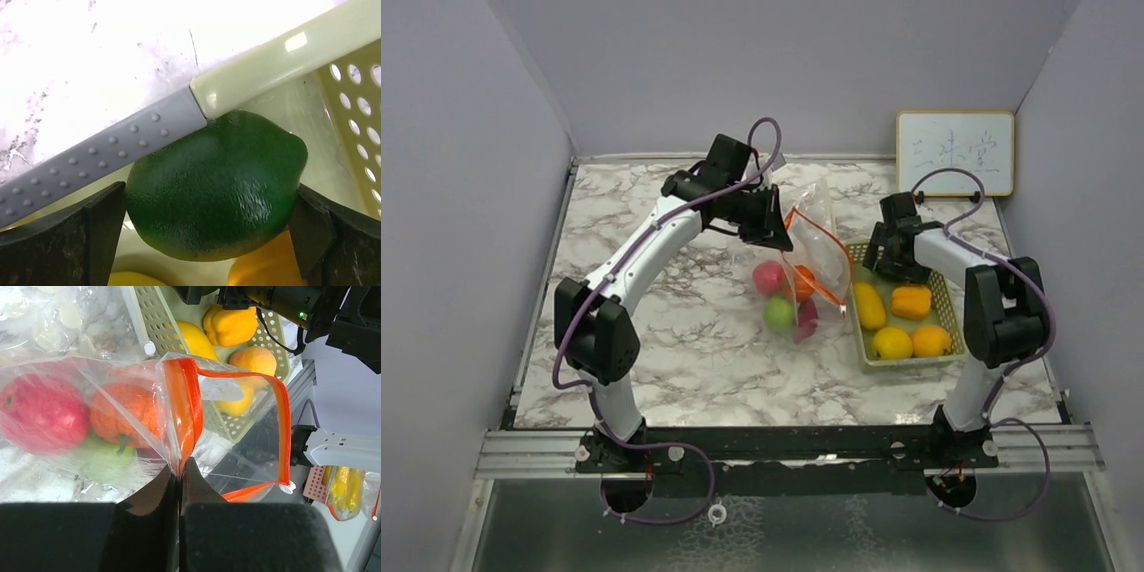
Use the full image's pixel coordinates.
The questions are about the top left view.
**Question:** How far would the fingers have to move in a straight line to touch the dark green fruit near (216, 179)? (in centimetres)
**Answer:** Close to 5.0cm.

